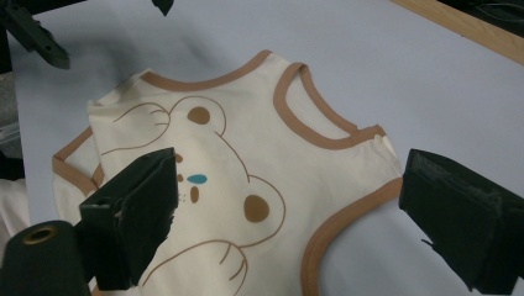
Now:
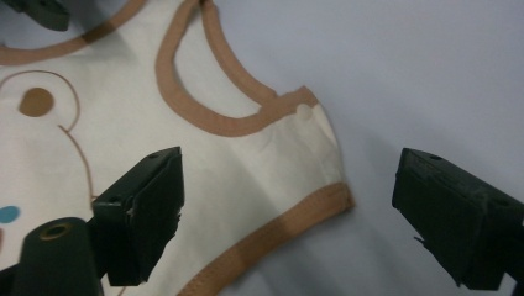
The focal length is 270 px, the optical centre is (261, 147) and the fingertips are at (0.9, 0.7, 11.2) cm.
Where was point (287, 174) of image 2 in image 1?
[372, 172]
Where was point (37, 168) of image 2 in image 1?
[207, 155]
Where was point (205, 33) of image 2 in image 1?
[304, 87]
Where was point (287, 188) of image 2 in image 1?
[372, 179]
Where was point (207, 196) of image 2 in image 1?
[322, 181]
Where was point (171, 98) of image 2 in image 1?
[290, 123]
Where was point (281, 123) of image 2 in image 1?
[365, 144]
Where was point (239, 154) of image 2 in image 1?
[338, 159]
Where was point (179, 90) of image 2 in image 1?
[295, 119]
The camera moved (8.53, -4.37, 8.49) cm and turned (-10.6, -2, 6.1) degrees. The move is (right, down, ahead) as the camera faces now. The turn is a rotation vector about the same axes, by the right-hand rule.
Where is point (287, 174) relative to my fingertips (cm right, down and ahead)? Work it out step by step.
Same point in image 1: (372, 172)
Lens distortion: small
Without the rotation = (372, 172) rotated by (10.6, 2, -6.1) degrees = (383, 109)
Shift in x = 383 - 287 = 96 px
Pixels from centre = 383 - 261 = 122 px
Depth = (focal length * move right - pixels from centre * move ahead) / shift = (270 * 8.53 - 122 * 8.49) / 96 = (2303.1 - 1035.78) / 96 = 1267.32 / 96 = 13.2 cm
Right of the camera = (x - centre x) * depth / focal length = (287 - 261) * 13.2 / 270 = 1.3 cm
Down from the camera = (y - centre y) * depth / focal length = (174 - 147) * 13.2 / 270 = 1.3 cm
Offset = (right, down, depth) - fingertips = (1.3, 1.3, 13.2) - (0.9, 0.7, 11.2) = (0.4, 0.6, 2.0) cm
Between the fingers? no
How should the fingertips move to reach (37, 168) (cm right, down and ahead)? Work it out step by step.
Same point in image 1: (207, 155)
Lens distortion: small
Without the rotation = (207, 155) rotated by (10.6, 2, -6.1) degrees = (215, 110)
Shift in x = 215 - 37 = 178 px
Pixels from centre = 215 - 261 = -46 px
Depth = (focal length * move right - pixels from centre * move ahead) / shift = (270 * 8.53 - (-46) * 8.49) / 178 = (2303.1 - (-390.54)) / 178 = 2693.64 / 178 = 15.1 cm
Right of the camera ~ -12.7 cm
Down from the camera ~ 1.2 cm
Offset = (right, down, depth) - fingertips = (-12.7, 1.2, 15.1) - (0.9, 0.7, 11.2) = (-13.6, 0.5, 3.9) cm
Between the fingers? no
